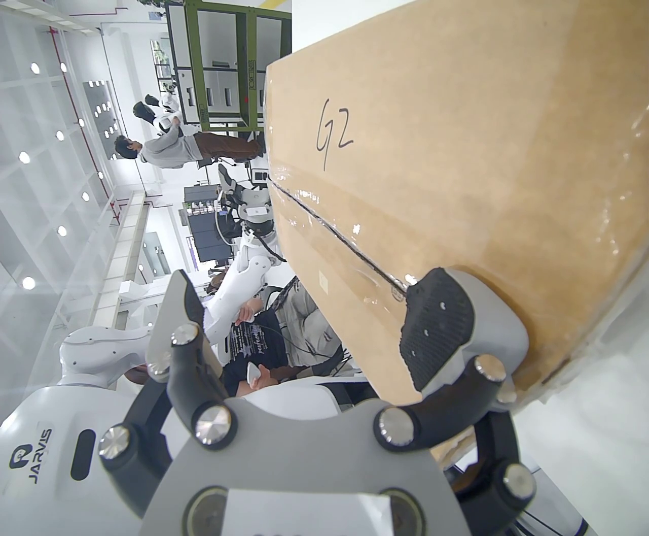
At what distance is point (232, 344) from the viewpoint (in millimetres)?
1026

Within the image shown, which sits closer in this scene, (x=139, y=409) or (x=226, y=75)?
(x=139, y=409)

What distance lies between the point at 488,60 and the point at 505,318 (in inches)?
3.22

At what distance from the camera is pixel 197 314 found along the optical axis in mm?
96

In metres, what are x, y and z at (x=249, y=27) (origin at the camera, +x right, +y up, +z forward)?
(-0.354, 1.211, 1.195)

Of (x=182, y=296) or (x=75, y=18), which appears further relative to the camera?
(x=75, y=18)

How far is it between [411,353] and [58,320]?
5.880 meters

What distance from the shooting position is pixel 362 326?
0.189m

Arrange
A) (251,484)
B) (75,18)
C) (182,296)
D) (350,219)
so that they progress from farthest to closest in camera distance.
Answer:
(75,18) > (350,219) > (182,296) > (251,484)

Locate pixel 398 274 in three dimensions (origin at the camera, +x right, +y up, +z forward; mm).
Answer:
(43, -9, 129)

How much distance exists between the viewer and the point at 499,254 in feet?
0.255

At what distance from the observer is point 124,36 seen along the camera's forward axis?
14.035ft

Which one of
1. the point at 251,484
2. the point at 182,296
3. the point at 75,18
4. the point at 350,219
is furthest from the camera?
the point at 75,18

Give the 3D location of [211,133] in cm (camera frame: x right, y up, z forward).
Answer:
(-114.2, 135.2, 256.3)

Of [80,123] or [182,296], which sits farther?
[80,123]

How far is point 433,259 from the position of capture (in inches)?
4.09

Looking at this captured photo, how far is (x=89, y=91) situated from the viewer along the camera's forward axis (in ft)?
15.670

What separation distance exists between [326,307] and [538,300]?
195 millimetres

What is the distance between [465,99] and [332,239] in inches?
4.97

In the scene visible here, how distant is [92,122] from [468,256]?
7.746 meters

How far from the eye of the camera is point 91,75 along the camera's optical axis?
4643mm

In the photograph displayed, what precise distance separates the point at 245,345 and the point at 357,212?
1.028 meters

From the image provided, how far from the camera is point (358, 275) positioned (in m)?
0.170
